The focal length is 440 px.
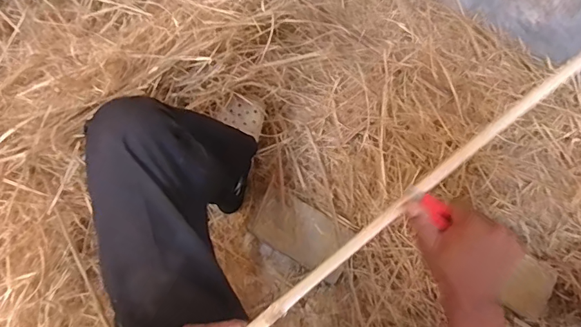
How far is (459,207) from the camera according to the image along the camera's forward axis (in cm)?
44.0

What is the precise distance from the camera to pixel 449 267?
425 millimetres

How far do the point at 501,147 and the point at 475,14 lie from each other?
31.8 centimetres

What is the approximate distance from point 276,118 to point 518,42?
1.748 ft

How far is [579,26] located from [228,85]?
0.653 meters

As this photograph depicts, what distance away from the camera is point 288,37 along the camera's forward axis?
3.324ft

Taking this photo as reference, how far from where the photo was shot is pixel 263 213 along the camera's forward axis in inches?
35.03

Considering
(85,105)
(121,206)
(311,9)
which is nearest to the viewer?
(121,206)

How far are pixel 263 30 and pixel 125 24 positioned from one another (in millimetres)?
226

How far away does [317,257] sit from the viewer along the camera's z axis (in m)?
0.846

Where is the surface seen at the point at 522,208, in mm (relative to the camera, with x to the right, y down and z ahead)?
(458, 88, 870)

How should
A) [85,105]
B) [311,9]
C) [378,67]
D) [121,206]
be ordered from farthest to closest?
[311,9] → [378,67] → [85,105] → [121,206]

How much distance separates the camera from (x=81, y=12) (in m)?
0.719

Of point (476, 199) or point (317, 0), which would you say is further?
point (317, 0)

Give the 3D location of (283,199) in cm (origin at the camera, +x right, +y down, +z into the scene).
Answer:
(-1.4, 7.4, 89.5)

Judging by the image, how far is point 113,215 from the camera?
1.624 feet

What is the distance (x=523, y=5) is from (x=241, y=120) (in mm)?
614

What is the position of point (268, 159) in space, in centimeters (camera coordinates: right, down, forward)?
(-4.6, -0.9, 92.4)

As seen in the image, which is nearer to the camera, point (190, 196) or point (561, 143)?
point (190, 196)

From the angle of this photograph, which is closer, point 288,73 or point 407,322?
point 407,322

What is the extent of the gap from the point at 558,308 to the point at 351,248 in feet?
2.052

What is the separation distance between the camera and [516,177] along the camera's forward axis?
0.864 metres

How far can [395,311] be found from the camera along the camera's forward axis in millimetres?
839
